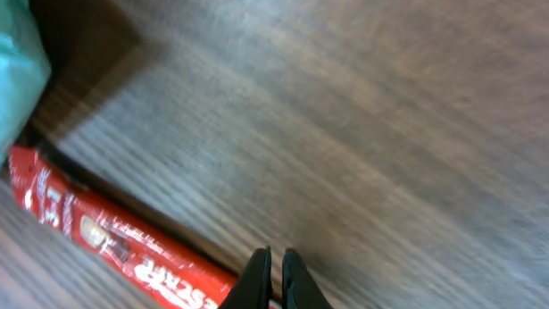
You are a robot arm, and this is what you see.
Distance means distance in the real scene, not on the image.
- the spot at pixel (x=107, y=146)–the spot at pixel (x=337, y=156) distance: 10 centimetres
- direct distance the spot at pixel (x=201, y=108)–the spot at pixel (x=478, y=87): 9 centimetres
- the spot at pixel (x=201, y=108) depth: 11 centimetres
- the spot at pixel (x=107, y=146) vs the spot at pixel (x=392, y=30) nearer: the spot at pixel (x=392, y=30)
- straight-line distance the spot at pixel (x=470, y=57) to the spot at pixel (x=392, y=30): 2 centimetres
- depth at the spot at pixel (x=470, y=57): 8 centimetres
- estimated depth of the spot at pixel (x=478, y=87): 8 centimetres
